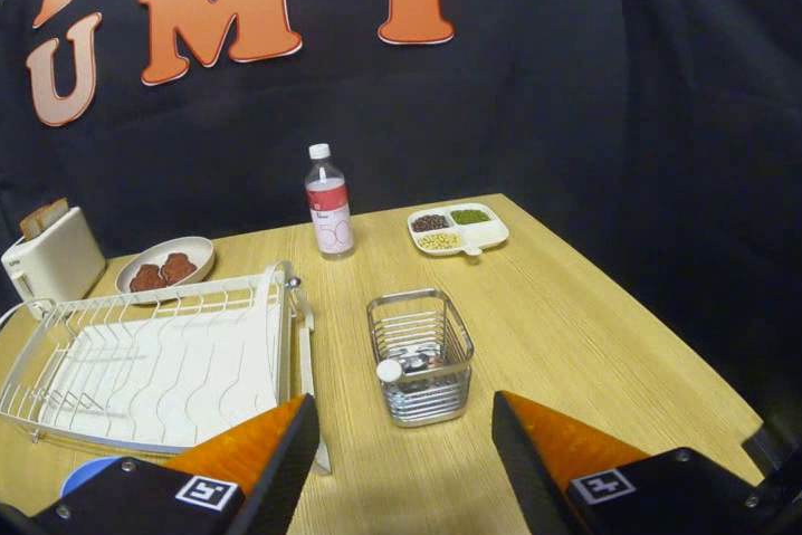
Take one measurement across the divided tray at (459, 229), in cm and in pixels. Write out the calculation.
Physical span ≈ 15.0 cm
Edge pixels: (412, 238), (504, 225)
Span in the image = √((504 − 412)² + (238 − 225)²) = 93 px
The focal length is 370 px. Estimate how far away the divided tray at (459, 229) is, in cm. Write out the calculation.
Distance from the camera = focal length × physical span / span in the image = 370 × 15.0 / 93 = 59.7 cm
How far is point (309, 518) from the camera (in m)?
0.19
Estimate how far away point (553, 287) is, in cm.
44.6
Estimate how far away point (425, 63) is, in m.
0.64
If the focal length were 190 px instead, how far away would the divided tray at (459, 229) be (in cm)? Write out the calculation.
Distance from the camera = focal length × physical span / span in the image = 190 × 15.0 / 93 = 30.6 cm
